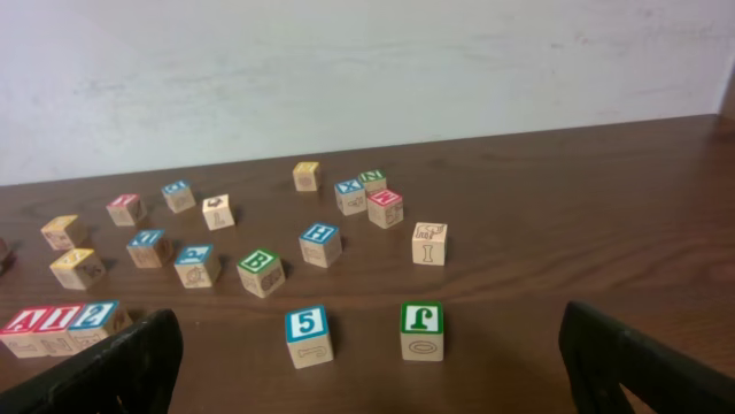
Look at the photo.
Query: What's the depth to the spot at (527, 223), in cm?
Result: About 40.4 cm.
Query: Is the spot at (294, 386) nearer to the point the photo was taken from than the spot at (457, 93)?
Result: Yep.
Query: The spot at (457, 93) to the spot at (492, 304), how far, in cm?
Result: About 38.5 cm.
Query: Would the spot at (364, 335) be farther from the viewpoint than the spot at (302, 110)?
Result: Nope.
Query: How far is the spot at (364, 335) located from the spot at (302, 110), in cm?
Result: About 40.4 cm.
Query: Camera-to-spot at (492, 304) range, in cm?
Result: About 31.1 cm.
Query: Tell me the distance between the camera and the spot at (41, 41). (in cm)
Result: About 53.6 cm.
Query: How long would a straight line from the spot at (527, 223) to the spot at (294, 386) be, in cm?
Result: About 28.8 cm.
